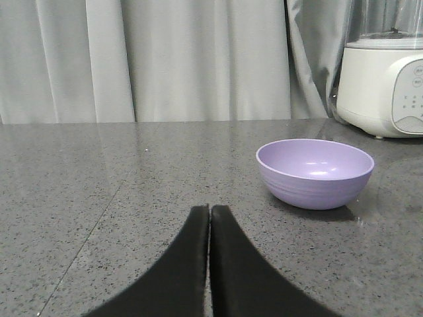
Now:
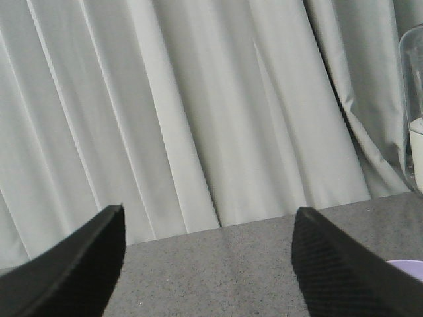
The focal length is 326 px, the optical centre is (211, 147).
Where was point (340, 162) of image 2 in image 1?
[272, 76]
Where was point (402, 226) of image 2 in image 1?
[315, 137]
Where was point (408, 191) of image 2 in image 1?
[327, 117]
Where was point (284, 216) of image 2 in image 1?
[204, 121]
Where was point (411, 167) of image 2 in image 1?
[334, 94]
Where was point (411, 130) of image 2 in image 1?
[346, 47]
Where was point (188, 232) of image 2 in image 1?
[97, 121]
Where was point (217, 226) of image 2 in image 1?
[132, 121]
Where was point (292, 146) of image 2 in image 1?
[229, 49]
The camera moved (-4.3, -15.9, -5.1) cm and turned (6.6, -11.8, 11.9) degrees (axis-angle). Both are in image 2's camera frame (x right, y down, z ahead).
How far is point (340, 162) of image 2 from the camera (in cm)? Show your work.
Same point in image 1: (272, 76)
Lens distortion: small
Without the rotation = (272, 76) rotated by (-6.6, 11.8, -11.9) degrees = (330, 93)
Disparity in y = 93 - 162 = -69 px
Pixels from centre = 93 - 147 = -54 px
Depth = (focal length * move down - pixels from centre * move ahead) / disparity = (326 * (-15.9) - (-54) * (-5.1)) / (-69) = (-5183.4 - 275.4) / (-69) = -5458.8 / (-69) = 79.1 cm
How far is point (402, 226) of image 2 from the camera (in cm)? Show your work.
Same point in image 1: (315, 137)
Lens distortion: small
Without the rotation = (315, 137) rotated by (-6.6, 11.8, -11.9) degrees = (394, 145)
Disparity in y = 145 - 226 = -81 px
Pixels from centre = 145 - 147 = -2 px
Depth = (focal length * move down - pixels from centre * move ahead) / disparity = (326 * (-15.9) - (-2) * (-5.1)) / (-81) = (-5183.4 - 10.2) / (-81) = -5193.6 / (-81) = 64.1 cm
